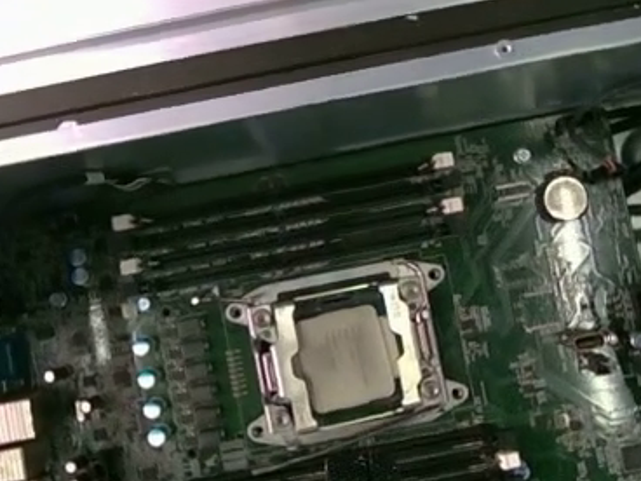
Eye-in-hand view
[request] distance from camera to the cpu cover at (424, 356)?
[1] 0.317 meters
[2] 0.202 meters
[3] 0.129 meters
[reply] [1]
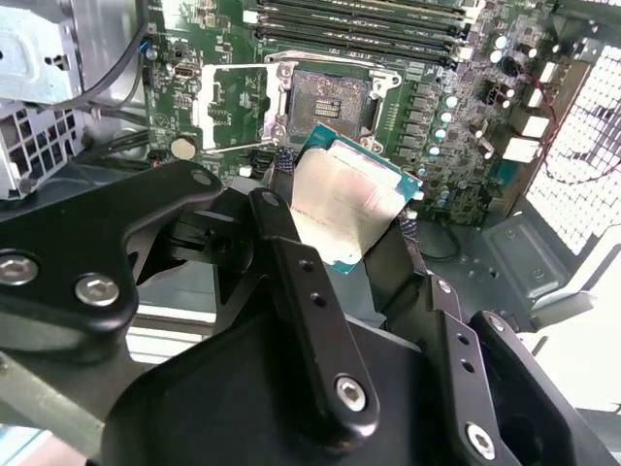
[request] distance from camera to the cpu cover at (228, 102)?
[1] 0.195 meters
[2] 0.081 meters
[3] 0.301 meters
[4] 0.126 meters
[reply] [3]
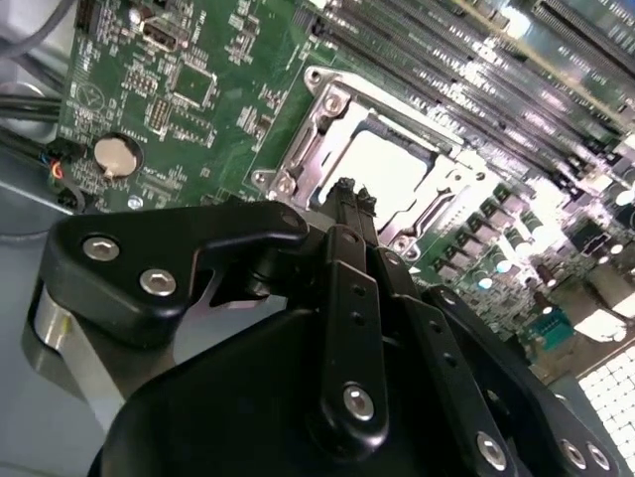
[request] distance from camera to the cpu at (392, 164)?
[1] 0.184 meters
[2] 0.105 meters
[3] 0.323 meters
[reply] [1]
